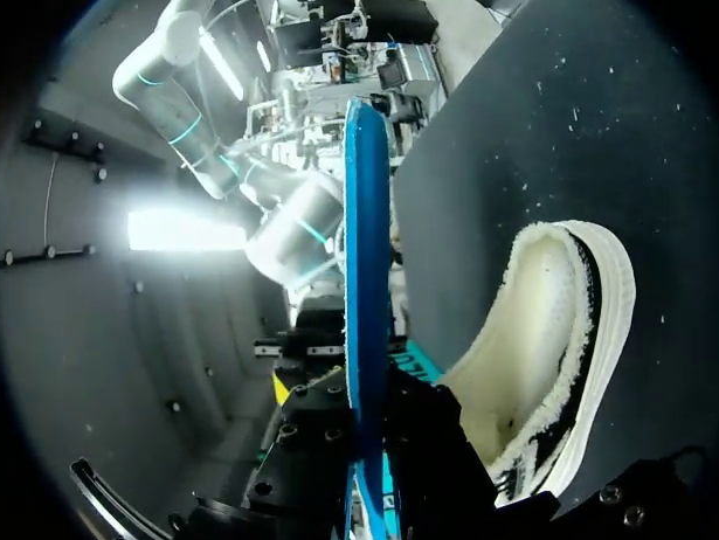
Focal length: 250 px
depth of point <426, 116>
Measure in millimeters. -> Roughly 1708 millimeters.
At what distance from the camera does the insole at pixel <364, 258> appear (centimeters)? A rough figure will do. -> Roughly 7 centimeters.
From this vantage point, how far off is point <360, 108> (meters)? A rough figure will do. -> Roughly 0.06 meters.
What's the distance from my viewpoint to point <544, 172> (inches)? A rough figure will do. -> Roughly 5 inches.
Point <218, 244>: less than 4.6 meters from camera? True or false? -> True.
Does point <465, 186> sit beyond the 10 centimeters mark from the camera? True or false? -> True.
